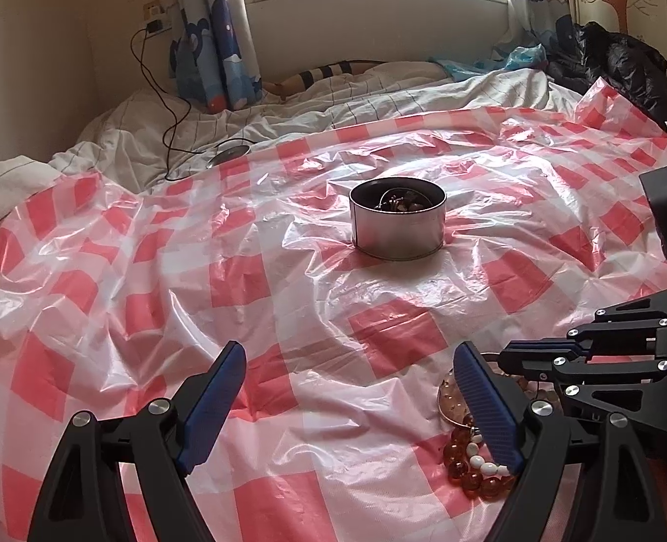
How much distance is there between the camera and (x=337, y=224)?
0.335 m

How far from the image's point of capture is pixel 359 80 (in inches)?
31.99

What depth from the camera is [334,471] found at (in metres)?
0.144

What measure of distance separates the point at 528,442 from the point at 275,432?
15.6cm

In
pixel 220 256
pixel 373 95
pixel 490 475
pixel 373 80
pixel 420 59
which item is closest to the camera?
pixel 490 475

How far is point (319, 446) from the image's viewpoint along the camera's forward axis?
159mm

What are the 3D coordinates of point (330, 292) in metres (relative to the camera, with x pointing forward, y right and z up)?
(0.252, -0.003, -0.018)

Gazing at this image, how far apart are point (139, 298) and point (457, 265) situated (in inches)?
12.37

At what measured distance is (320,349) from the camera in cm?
21.6

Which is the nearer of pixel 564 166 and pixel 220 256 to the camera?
pixel 220 256

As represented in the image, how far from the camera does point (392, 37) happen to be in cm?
88.1

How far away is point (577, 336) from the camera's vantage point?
134 mm

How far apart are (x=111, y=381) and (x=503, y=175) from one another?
20.35 inches

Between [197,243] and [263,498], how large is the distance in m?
0.270

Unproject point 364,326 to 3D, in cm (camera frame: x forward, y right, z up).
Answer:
(22.2, 2.3, -4.1)

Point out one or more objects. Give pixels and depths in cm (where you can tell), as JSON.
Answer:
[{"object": "round metal tin", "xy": [398, 235], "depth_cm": 27.0}, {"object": "black cable", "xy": [168, 92]}, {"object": "rumpled white duvet", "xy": [331, 107], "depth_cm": 72.5}]

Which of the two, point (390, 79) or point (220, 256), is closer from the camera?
point (220, 256)

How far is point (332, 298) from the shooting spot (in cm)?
24.7
